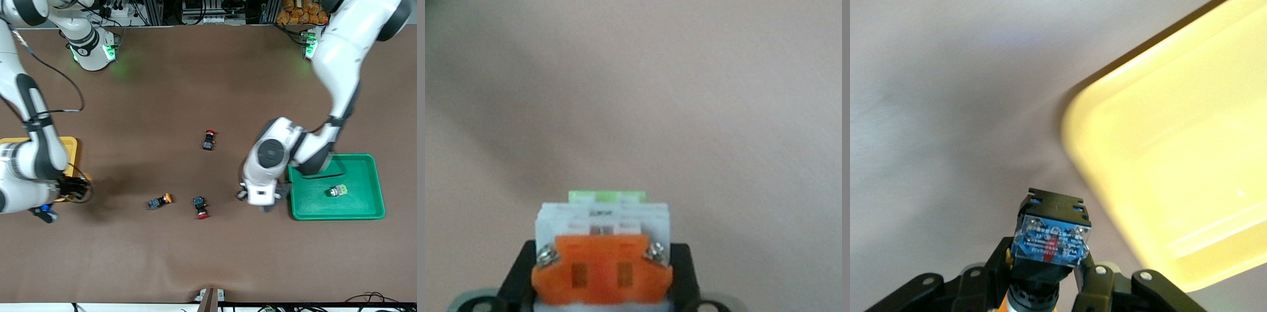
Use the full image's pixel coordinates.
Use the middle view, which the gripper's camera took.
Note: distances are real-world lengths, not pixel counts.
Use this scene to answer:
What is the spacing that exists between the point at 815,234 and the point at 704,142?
7.7 centimetres

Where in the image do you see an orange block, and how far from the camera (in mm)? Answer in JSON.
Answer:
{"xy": [602, 270], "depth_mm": 125}

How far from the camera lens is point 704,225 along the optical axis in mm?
259

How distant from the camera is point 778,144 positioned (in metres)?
0.246

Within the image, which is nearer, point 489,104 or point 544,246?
point 544,246

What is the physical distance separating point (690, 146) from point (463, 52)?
11.9 cm

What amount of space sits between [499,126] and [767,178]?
0.136 meters

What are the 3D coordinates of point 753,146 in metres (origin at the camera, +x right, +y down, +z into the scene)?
(0.059, -0.005, 0.247)

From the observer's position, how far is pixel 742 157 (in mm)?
249

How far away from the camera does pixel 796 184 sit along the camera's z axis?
0.253m

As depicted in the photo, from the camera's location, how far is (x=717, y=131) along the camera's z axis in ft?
0.804

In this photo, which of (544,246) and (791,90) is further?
(791,90)

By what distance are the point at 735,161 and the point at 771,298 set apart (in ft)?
0.258

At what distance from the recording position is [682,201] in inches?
10.06

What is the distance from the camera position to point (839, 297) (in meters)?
0.270

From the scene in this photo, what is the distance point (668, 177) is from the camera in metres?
0.252

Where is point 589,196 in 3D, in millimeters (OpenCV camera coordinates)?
(-13, 11, 145)

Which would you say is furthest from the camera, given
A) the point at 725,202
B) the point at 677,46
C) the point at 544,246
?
the point at 725,202
